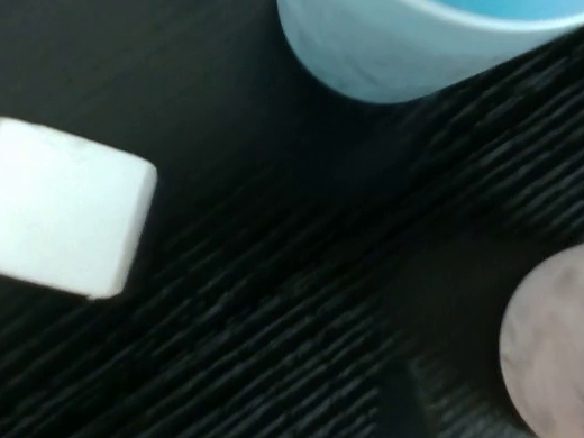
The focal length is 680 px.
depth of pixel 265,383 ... 0.190 m.
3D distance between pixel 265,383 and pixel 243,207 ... 0.050 m.
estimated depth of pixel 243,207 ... 0.198 m.
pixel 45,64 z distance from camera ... 0.198 m.
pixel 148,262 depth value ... 0.191 m.
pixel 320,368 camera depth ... 0.192 m.
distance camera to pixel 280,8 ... 0.193 m.
